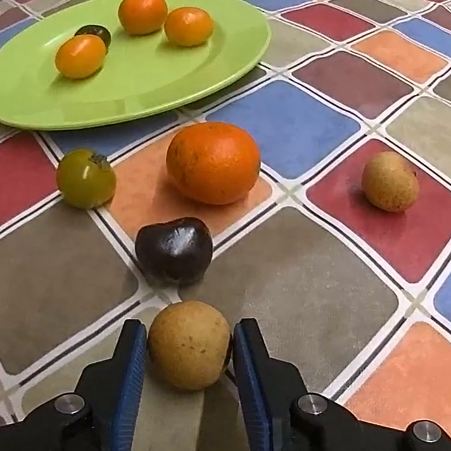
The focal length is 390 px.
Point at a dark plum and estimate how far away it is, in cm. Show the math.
Pixel: (175, 257)
Edge pixels: (136, 262), (213, 246)
Apparent size = √((213 - 136)² + (262 - 246)²) = 79 px
Real size ≈ 3.0 cm
Distance = focal length · real size / apparent size = 390 · 3.0 / 79 = 14.8 cm
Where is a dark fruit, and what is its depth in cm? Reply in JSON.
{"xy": [95, 31], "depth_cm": 25.9}
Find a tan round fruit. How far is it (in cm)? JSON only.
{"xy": [189, 344], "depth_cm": 11.5}
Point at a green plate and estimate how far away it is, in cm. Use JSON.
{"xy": [184, 85], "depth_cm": 21.8}
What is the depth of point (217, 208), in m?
0.178
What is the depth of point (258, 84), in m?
0.238
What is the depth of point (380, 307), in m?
0.140
